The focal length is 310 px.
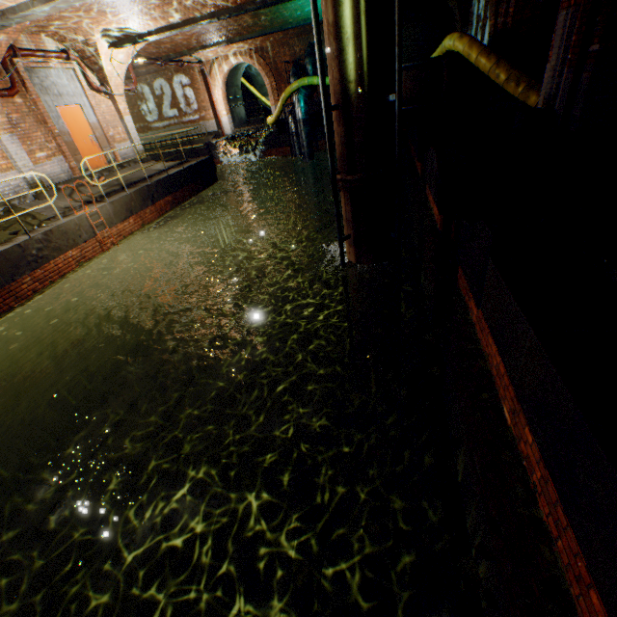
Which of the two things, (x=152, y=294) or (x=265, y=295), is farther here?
(x=265, y=295)

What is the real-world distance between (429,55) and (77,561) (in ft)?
81.5

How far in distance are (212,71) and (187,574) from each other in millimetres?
24420

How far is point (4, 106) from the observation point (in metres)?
9.12

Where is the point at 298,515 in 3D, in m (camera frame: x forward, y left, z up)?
(6.41, 0.21, -4.30)

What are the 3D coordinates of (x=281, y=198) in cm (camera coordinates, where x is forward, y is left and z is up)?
(2119, 182, 758)

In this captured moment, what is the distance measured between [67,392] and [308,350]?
23.0 feet

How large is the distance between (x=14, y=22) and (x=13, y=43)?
3096mm

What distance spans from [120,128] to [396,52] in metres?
13.5

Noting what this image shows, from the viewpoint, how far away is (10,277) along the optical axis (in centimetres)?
722

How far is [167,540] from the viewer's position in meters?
6.53

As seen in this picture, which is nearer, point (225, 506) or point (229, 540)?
point (229, 540)

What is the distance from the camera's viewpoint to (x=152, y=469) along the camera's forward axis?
7723 mm

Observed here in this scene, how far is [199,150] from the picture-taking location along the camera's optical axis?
20.3 metres

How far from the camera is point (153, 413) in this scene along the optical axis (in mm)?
9039

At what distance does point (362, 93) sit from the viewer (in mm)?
4555

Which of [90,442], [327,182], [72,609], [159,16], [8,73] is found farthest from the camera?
[327,182]

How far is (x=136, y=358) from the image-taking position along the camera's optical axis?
10.4 meters

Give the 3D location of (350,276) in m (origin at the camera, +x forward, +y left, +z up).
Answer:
(6.73, -0.91, 0.70)

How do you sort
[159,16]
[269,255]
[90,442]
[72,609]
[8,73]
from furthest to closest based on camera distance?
[269,255], [159,16], [8,73], [90,442], [72,609]

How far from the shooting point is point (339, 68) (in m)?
4.50

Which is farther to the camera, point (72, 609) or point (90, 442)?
point (90, 442)

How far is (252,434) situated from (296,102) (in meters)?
15.5
